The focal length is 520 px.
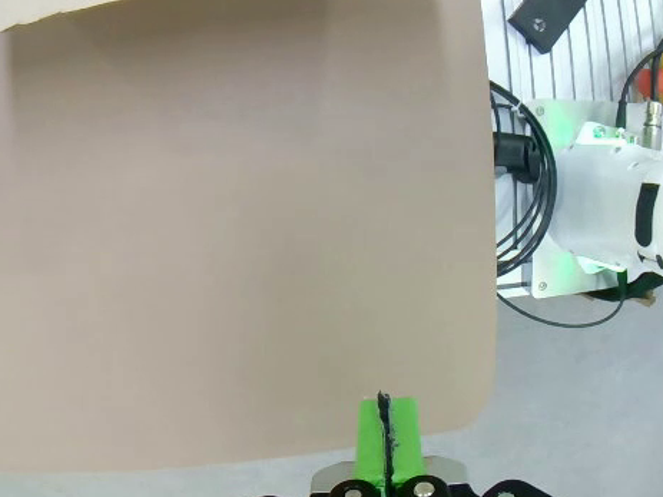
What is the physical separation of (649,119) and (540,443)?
1.246m

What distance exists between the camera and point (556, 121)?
56.7 centimetres

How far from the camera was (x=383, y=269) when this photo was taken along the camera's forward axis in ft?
1.421

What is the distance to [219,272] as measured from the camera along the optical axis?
416 mm

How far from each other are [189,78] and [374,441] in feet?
1.127

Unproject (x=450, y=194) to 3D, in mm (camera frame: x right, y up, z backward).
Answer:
(100, 47, -429)

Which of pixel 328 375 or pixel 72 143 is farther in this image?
pixel 328 375

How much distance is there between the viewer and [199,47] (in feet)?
1.257

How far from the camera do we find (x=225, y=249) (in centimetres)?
41.4

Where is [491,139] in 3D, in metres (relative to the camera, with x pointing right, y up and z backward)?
(0.137, 0.096, -0.425)

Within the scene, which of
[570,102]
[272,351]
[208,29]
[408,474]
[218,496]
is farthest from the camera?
[218,496]

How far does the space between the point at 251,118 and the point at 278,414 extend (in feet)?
0.842

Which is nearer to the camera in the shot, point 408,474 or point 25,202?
point 408,474

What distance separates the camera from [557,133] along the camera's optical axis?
569mm

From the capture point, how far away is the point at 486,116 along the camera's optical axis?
1.381 feet

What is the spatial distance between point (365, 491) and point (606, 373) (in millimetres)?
1643

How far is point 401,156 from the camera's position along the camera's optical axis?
1.373 ft

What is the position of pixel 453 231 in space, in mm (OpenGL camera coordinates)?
(104, 16, -435)

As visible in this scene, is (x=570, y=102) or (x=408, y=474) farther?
(x=570, y=102)

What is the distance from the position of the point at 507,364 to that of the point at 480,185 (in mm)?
1104

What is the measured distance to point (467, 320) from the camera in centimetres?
45.1

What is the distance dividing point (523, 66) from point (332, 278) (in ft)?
1.170

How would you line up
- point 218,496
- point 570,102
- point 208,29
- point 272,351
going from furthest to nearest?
1. point 218,496
2. point 570,102
3. point 272,351
4. point 208,29
